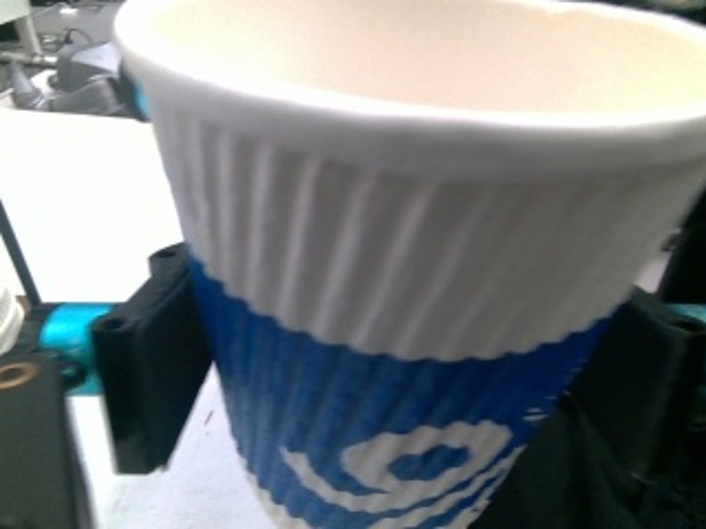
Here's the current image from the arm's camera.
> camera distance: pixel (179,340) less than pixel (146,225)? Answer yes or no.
yes
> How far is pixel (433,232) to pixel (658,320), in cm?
4.8 centimeters or so.
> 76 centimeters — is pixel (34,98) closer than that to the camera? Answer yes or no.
no
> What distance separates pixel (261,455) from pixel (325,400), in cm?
I get 2.6 centimeters.
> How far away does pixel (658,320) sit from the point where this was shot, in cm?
It's roughly 7.5 centimeters from the lens.
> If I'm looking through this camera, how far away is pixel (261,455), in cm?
I'd estimate 8.4 centimeters.
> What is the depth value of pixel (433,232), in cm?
The camera is 4.9 centimeters from pixel (433,232).
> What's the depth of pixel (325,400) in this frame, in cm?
The camera is 6.7 centimeters from pixel (325,400).
